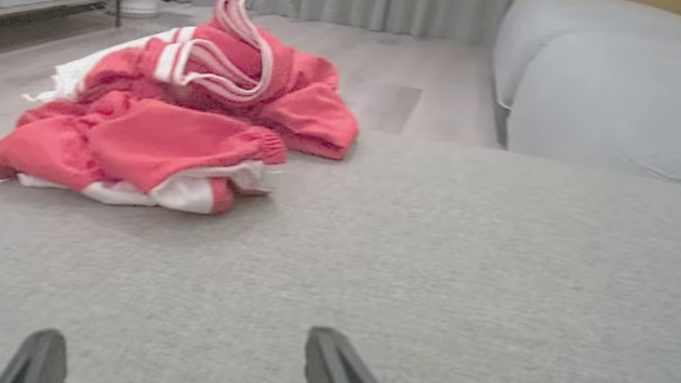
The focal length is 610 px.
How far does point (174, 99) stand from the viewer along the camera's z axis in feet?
1.240

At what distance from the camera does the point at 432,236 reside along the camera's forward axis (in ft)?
1.119

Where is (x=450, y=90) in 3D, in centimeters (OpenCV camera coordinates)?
(39.5, -37.0, 258.3)

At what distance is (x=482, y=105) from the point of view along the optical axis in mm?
2451

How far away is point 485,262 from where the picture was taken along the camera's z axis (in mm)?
323

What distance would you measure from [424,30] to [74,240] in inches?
147.69

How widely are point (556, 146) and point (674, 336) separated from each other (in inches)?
29.04

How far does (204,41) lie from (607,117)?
2.138 ft

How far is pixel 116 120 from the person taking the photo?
32.1cm

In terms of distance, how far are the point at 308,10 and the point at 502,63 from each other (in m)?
1.960

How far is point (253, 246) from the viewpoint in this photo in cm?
30.5

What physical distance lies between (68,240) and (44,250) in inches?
0.56

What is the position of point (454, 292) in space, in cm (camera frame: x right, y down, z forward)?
(5.0, 4.6, 29.3)

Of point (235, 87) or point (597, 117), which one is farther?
point (597, 117)

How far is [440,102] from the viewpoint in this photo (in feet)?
7.879

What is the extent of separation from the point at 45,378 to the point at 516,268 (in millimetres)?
270

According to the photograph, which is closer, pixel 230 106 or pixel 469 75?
pixel 230 106

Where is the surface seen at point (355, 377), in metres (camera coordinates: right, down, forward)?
(0.003, 0.028, 0.092)

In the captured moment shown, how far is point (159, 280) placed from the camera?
0.879ft

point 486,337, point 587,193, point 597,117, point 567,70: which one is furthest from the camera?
point 567,70

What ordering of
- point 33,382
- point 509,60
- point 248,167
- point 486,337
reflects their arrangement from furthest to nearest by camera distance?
point 509,60
point 248,167
point 486,337
point 33,382

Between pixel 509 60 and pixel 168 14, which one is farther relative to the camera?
pixel 168 14

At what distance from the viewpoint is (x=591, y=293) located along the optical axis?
31.1cm
